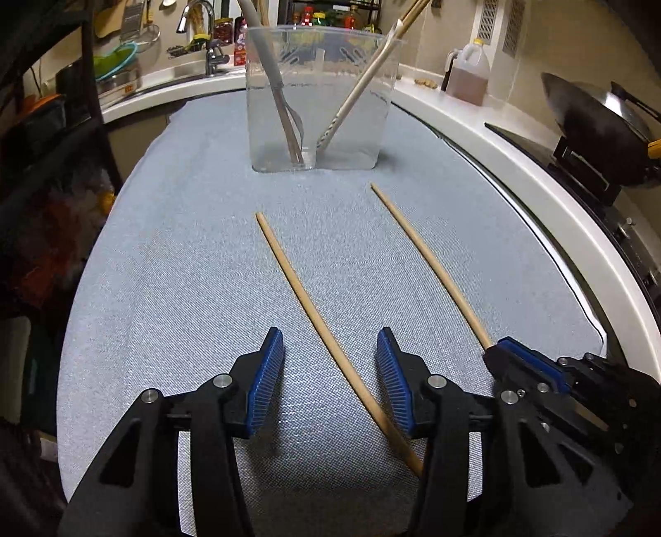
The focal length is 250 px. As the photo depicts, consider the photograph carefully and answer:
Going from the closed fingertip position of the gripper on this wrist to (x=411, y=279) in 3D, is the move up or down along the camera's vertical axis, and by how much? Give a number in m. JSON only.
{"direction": "up", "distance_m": 0.027}

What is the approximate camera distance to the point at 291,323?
0.142 meters

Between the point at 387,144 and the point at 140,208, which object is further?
the point at 387,144

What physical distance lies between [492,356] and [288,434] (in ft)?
0.407

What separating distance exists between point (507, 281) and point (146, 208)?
0.341m

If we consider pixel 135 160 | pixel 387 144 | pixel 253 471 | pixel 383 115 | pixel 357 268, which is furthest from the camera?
pixel 135 160

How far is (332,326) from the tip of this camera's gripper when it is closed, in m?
0.012

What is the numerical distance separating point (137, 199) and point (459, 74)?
0.884 meters

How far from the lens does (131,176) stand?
240 millimetres

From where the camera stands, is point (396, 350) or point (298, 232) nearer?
point (396, 350)

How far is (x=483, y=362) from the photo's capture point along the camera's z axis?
0.435 ft

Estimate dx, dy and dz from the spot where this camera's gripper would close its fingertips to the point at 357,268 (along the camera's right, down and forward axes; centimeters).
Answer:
(1.9, -3.5, 4.3)

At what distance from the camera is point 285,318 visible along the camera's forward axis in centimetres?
14.3

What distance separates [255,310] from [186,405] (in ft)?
0.263

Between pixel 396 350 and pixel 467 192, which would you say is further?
pixel 467 192

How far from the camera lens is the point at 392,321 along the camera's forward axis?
14.9 cm

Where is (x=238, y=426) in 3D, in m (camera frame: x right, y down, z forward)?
(-0.028, 0.047, 0.061)

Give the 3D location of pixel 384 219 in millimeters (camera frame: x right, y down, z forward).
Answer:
(46, -42, 211)

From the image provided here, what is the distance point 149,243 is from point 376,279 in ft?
0.596

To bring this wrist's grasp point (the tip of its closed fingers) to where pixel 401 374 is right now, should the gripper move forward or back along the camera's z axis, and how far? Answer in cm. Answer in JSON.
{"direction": "back", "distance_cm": 4.5}

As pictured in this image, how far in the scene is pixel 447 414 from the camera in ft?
0.200

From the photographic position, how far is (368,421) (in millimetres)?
109

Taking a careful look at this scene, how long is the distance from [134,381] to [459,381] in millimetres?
189

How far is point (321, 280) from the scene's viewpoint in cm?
16.3

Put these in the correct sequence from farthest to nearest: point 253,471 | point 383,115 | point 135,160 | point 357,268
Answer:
point 135,160, point 383,115, point 357,268, point 253,471

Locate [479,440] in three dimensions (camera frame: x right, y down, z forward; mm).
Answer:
(83, 97, 100)

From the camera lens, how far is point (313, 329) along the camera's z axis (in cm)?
14.1
